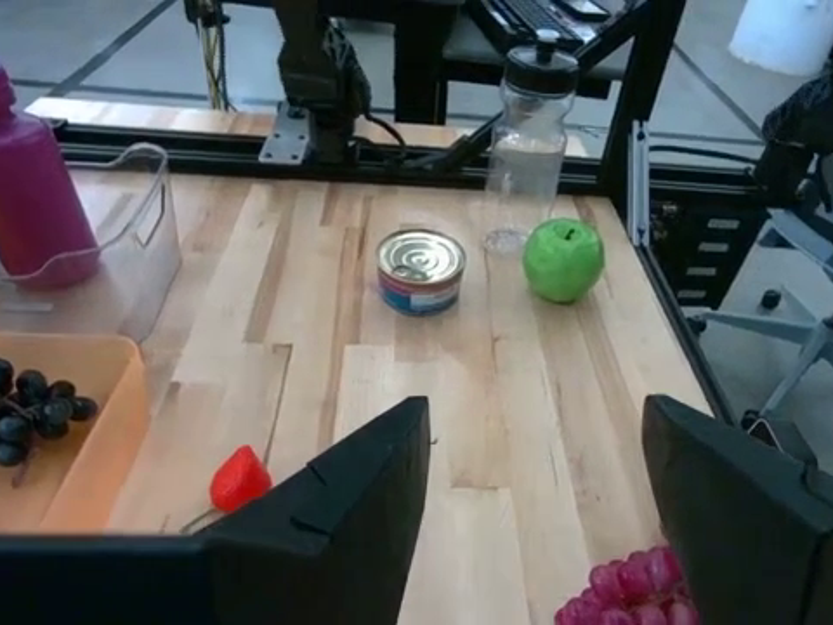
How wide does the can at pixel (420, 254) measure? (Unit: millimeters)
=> 76
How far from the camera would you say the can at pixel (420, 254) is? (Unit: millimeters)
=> 537
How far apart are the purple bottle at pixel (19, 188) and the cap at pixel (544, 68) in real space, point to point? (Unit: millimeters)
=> 436
